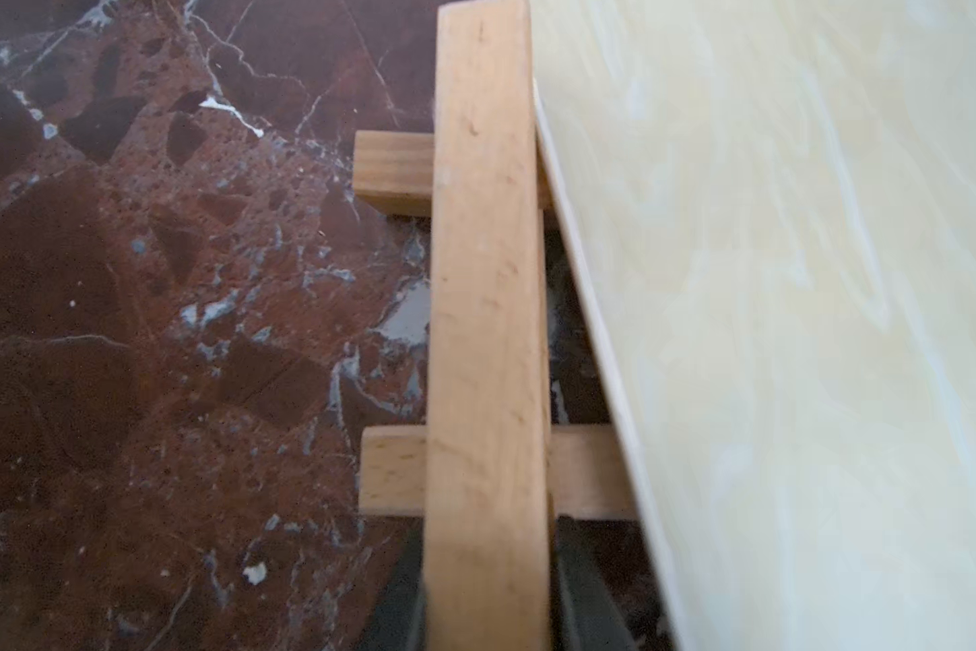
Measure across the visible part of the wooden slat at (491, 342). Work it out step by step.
Actual span ≈ 2.0 cm
Opposite edges: (430, 344), (546, 342)
Span in the image = √((546 - 430)² + (344 - 342)²) = 116 px
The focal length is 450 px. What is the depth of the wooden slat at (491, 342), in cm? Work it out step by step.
Distance from the camera = focal length · actual span / span in the image = 450 · 2.0 / 116 = 7.8 cm
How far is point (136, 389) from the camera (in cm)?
13.9
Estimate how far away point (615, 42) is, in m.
0.132
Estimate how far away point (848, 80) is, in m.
0.119
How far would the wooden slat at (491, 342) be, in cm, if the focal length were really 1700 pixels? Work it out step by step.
Distance from the camera = focal length · actual span / span in the image = 1700 · 2.0 / 116 = 29.3 cm
